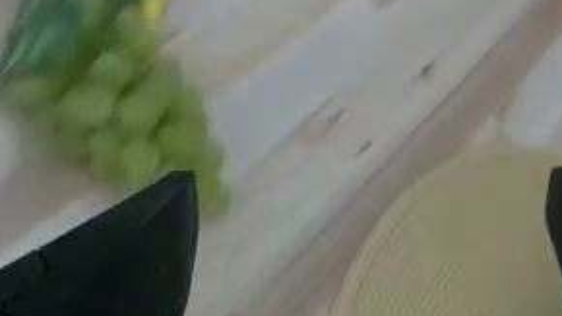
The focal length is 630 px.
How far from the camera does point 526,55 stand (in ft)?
1.557

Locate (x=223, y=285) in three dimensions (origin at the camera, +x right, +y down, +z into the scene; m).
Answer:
(-0.029, 0.065, 0.334)

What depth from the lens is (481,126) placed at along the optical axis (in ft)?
1.436

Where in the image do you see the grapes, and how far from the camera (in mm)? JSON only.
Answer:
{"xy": [105, 99], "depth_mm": 280}

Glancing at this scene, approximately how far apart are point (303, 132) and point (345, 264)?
3.14 inches

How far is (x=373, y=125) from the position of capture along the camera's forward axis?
0.395 meters

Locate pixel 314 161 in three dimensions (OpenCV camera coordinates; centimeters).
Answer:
(2.0, 0.2, 37.1)

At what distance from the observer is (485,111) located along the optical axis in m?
0.443

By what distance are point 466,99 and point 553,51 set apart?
11.5 cm

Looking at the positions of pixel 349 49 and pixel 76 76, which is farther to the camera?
pixel 349 49

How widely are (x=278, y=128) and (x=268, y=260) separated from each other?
0.074m

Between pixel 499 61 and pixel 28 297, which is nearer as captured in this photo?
pixel 28 297

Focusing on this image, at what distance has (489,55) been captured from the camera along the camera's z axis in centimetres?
45.6

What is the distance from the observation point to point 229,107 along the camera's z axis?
35.2 cm

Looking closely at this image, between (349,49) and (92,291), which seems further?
(349,49)

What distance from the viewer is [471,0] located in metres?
0.458

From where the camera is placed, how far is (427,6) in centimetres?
43.6

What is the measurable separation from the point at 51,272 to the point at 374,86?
0.346 meters
